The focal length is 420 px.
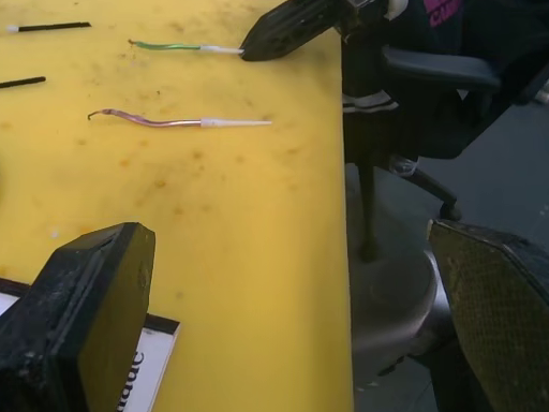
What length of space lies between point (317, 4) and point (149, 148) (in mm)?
158

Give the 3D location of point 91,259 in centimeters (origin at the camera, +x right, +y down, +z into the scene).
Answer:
(-3.1, 0.9, 7.1)

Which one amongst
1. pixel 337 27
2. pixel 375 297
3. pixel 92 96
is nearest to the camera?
pixel 92 96

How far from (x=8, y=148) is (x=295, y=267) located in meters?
0.159

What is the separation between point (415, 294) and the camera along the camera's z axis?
36.1 centimetres

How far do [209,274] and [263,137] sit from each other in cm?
10.0

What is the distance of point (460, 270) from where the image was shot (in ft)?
0.296

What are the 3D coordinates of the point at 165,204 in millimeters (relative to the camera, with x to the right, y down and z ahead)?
(-53, -1, 202)

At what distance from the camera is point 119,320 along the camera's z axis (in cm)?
7.2

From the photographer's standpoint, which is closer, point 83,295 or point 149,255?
point 83,295

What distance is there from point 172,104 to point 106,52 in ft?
0.259

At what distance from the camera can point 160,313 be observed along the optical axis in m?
0.163

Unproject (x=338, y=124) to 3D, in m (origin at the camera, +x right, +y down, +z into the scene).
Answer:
(0.041, -0.052, 0.271)

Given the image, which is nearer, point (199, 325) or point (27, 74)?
point (199, 325)

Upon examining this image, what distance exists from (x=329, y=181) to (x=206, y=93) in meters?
0.104

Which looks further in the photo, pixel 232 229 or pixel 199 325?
pixel 232 229

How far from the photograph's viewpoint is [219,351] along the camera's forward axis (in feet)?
0.515

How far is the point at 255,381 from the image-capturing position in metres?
0.153

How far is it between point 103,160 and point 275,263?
105mm

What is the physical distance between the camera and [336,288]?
0.615ft

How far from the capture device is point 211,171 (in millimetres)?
223

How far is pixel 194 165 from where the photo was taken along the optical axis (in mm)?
224

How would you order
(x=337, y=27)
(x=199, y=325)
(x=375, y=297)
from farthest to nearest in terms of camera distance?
1. (x=375, y=297)
2. (x=337, y=27)
3. (x=199, y=325)
